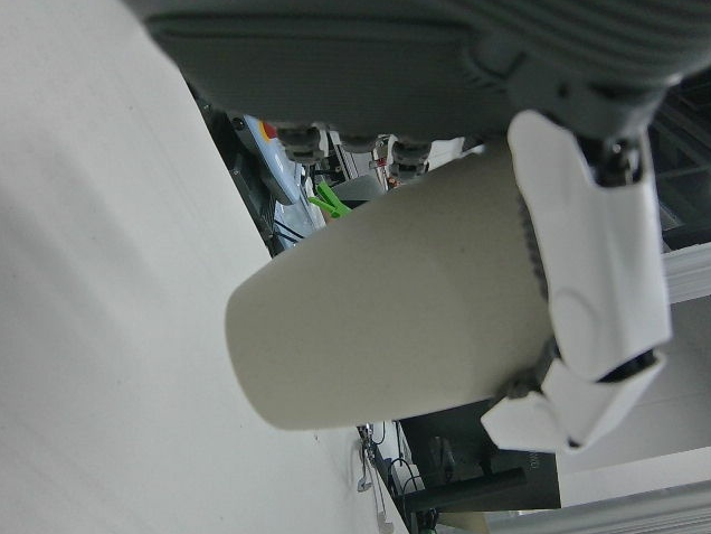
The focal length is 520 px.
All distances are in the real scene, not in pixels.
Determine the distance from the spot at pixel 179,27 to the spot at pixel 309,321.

Roughly 81 millimetres.

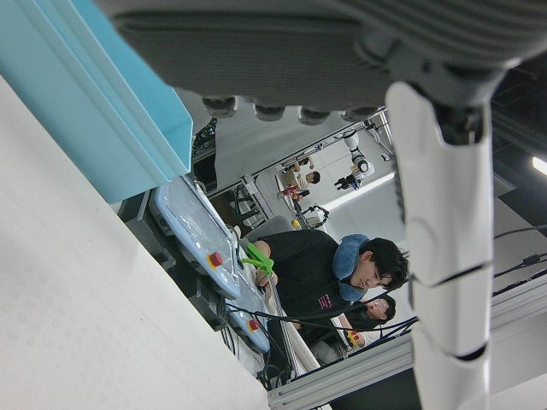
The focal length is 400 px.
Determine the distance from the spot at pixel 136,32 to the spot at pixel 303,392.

Roughly 813 millimetres.

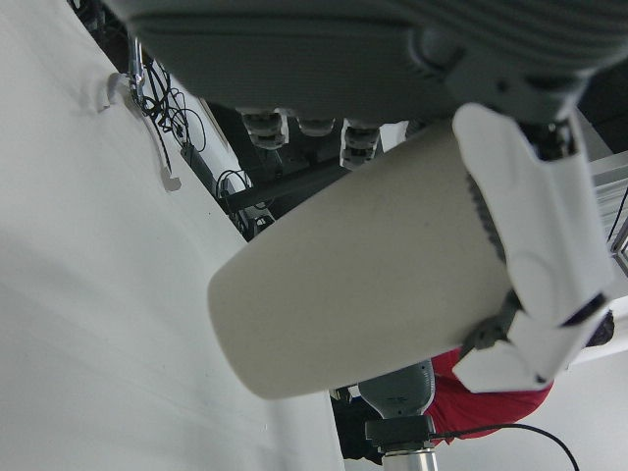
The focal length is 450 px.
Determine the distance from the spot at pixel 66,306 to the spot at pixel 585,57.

Roughly 389 millimetres.

